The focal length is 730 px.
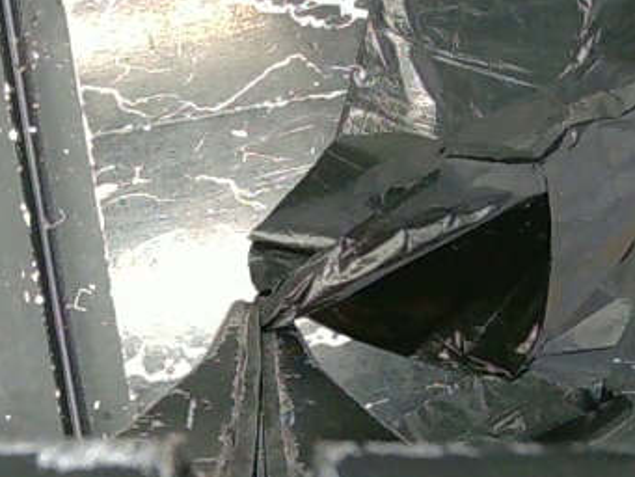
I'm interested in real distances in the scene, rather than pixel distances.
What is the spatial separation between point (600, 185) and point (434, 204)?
26 millimetres

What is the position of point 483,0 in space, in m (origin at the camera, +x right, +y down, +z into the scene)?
(0.092, -0.132, 0.409)

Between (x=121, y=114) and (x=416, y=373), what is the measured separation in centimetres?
22.6

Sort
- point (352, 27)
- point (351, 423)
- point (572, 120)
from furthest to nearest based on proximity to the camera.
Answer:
point (352, 27) → point (572, 120) → point (351, 423)

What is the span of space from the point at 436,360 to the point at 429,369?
11.26 inches

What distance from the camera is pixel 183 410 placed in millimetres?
91

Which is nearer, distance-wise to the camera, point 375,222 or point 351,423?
point 351,423

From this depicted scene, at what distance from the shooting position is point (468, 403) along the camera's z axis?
41.5 centimetres

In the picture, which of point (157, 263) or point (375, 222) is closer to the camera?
point (375, 222)

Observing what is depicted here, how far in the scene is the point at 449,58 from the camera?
1.349 feet

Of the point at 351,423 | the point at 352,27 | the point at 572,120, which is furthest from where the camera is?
the point at 352,27

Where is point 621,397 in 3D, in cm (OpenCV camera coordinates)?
(16.4, 8.6, 40.4)

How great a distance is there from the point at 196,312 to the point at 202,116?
11.4 centimetres

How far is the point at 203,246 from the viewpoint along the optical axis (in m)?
0.422

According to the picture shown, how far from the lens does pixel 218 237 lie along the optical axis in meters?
0.421

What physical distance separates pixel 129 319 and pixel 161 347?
0.025 m

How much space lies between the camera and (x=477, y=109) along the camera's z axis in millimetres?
410

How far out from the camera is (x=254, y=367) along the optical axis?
108 mm

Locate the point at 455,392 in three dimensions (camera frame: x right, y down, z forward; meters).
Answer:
(0.077, 0.086, 0.415)

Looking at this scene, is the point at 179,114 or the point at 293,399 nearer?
the point at 293,399

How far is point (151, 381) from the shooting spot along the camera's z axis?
1.395 feet

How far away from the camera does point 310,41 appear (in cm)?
41.5

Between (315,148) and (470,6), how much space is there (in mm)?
116
